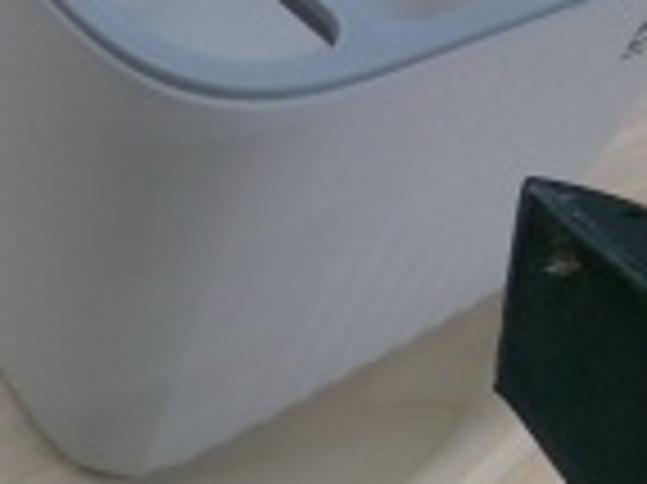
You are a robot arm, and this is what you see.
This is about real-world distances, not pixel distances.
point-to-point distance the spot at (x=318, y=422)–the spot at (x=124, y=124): 118 mm.
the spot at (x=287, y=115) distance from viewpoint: 131 mm.
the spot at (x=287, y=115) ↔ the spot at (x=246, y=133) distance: 6 mm.
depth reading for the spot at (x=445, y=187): 188 mm.
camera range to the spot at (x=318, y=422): 233 mm.
